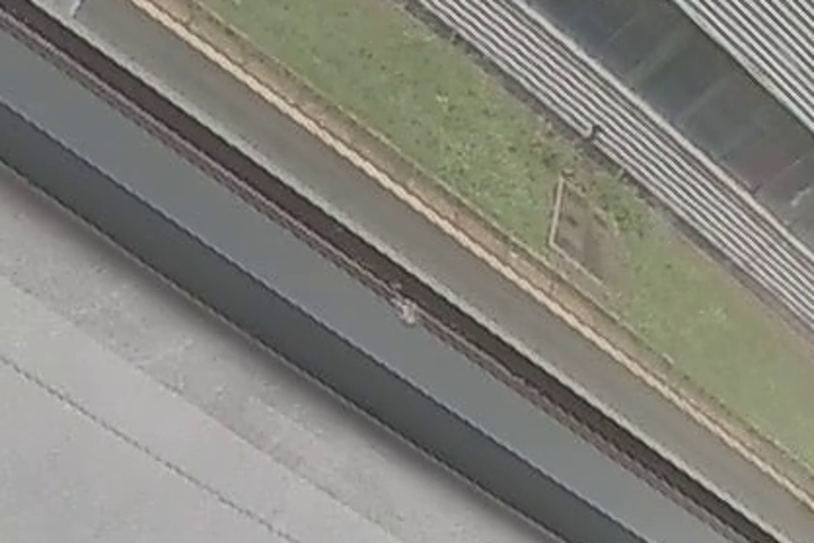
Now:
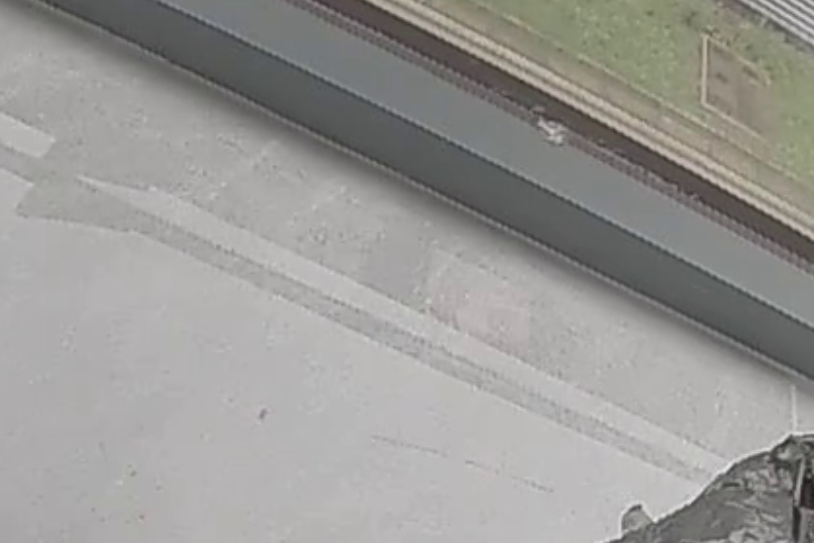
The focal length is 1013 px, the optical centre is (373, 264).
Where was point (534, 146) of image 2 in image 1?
[386, 320]
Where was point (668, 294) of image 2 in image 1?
[499, 482]
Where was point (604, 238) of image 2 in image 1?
[443, 421]
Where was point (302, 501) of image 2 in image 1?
out of view
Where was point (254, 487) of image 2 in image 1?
out of view
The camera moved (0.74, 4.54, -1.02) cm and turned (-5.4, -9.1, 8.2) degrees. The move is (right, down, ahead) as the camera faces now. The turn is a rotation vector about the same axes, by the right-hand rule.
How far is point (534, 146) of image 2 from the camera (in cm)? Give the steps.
Match in image 1: (386, 320)
Lens distortion: small
Corrected for the turn = (386, 320) rotated by (5.4, 9.1, -8.2) degrees = (549, 211)
Parallax in y = 211 − 146 = 65 px
Pixels from centre = 211 − 264 = -53 px
Depth = (focal length × move down − pixels from centre × move ahead) / parallax = (1013 × 4.54 − (-53) × (-1.02)) / 65 = (4599.02 − 54.06) / 65 = 4544.96 / 65 = 69.9 cm
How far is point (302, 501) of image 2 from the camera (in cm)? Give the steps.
Match in image 1: out of view, so can't triangulate
Estimated depth ≈ 51.6 cm
